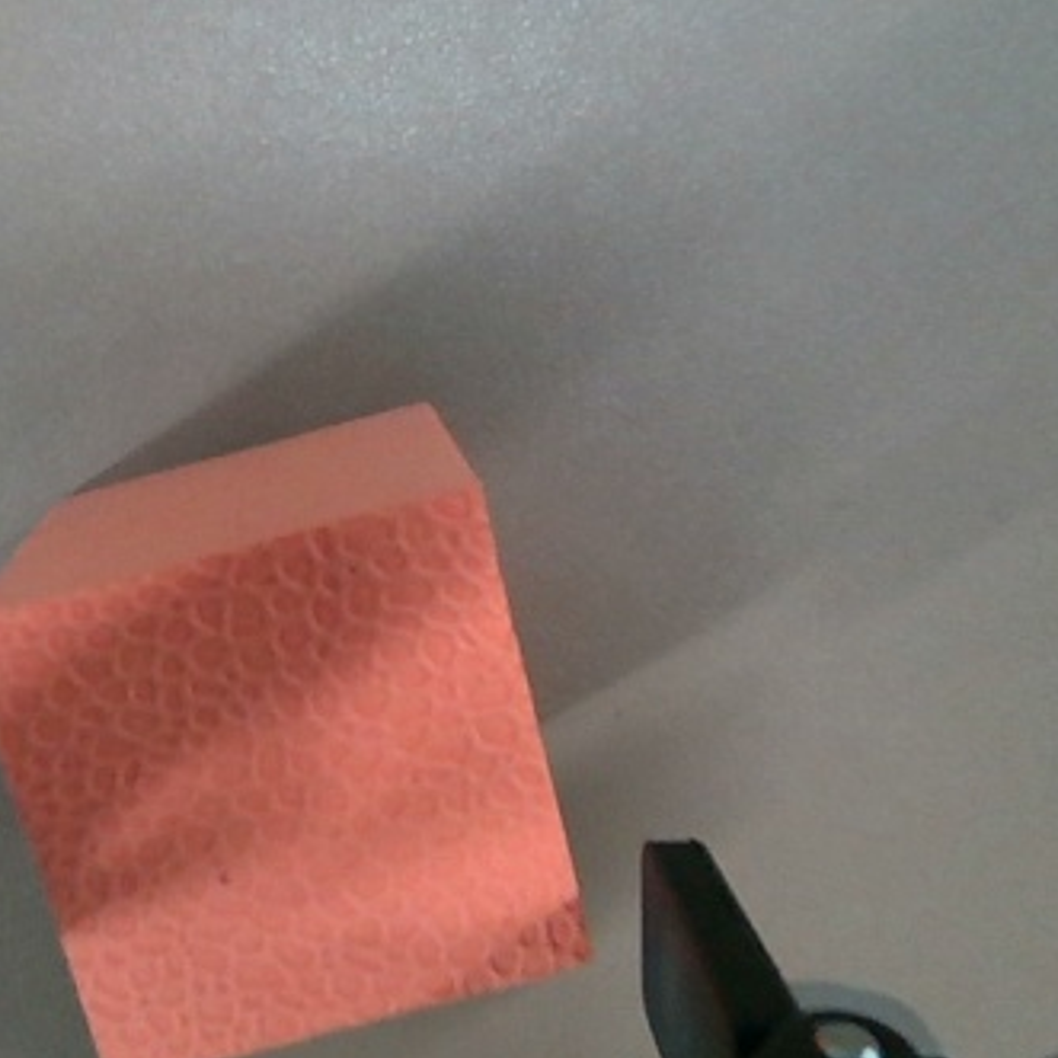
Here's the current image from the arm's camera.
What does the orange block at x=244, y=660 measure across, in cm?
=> Looks like 6 cm.
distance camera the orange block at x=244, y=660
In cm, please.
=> 13 cm, roughly.
